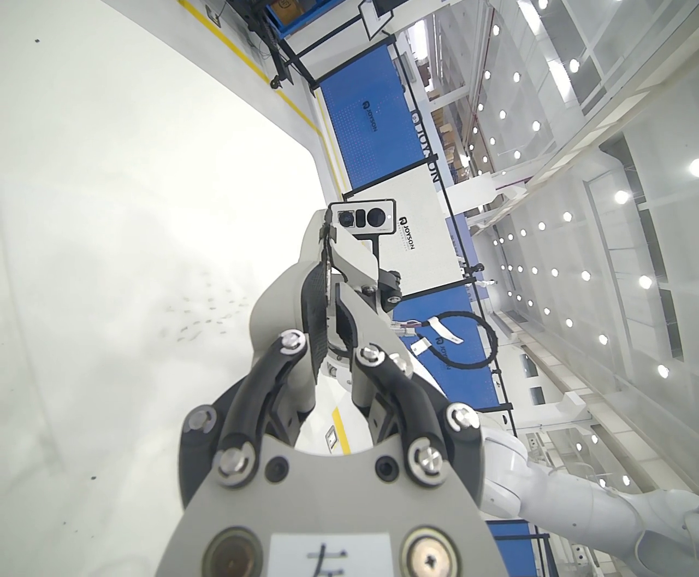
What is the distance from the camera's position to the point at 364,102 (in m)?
2.86

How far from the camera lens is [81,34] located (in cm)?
20.9

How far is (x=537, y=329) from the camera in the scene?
665.3cm

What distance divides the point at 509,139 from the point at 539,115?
959 mm

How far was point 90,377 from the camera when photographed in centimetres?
18.0

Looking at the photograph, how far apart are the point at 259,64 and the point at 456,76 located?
6733 mm

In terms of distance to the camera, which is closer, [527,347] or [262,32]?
[262,32]

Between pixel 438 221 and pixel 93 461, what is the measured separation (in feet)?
9.88

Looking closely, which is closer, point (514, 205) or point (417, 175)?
point (417, 175)

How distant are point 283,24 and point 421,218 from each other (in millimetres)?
2278

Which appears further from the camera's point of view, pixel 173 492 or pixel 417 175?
pixel 417 175

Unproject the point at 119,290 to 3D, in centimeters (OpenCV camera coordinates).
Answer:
(-18.3, 0.2, 21.1)

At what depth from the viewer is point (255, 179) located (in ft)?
1.40

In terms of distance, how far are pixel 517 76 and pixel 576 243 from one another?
3.82 metres

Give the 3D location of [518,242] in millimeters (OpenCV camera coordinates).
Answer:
(4800, -1232, 6861)

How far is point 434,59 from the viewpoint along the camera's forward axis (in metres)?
6.43

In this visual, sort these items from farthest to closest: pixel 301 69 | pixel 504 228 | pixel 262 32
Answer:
pixel 504 228 > pixel 301 69 > pixel 262 32

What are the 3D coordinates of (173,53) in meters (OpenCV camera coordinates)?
(-0.217, -0.306, 0.315)

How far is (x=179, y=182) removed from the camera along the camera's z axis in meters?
0.29

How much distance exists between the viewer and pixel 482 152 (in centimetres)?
677.8

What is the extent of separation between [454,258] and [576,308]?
5.12 metres

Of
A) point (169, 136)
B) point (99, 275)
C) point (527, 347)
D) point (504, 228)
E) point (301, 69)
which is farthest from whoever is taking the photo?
point (504, 228)

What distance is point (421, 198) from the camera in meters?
2.82
